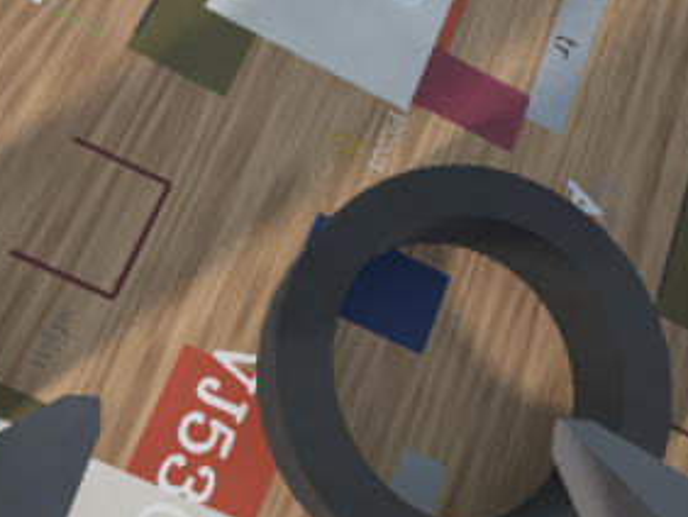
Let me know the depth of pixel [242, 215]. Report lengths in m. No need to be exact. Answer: 0.21 m
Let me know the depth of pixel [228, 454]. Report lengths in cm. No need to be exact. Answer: 19 cm
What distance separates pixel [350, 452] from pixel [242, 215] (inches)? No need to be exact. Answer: 3 in
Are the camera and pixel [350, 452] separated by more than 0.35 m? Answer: no
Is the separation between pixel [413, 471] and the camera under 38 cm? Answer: yes
